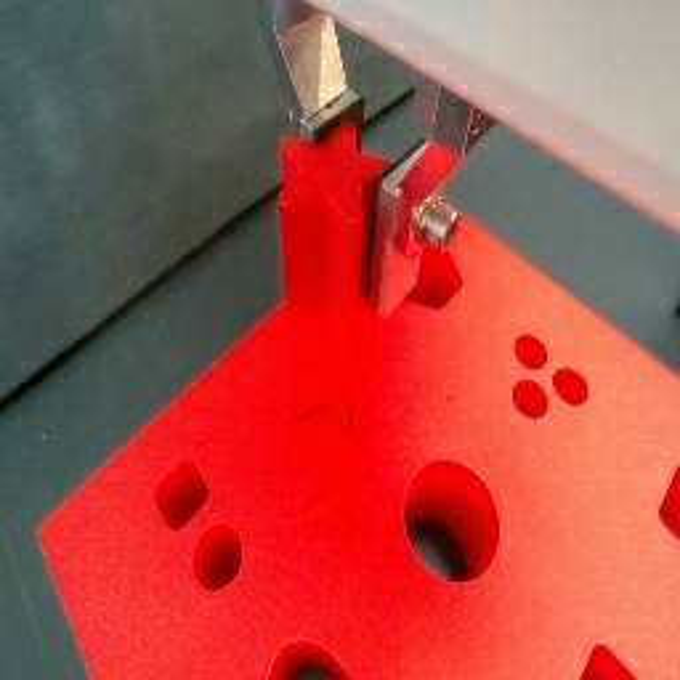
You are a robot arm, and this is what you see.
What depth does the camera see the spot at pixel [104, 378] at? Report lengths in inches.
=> 9.7 in or so.
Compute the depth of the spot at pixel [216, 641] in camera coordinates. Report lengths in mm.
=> Approximately 139 mm.
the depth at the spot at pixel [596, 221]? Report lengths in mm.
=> Roughly 303 mm from the viewpoint.
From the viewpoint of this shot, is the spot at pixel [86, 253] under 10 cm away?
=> no
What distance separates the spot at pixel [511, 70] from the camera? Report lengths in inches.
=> I'd say 2.7 in.
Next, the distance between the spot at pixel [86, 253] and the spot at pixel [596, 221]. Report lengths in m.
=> Just about 0.347 m.
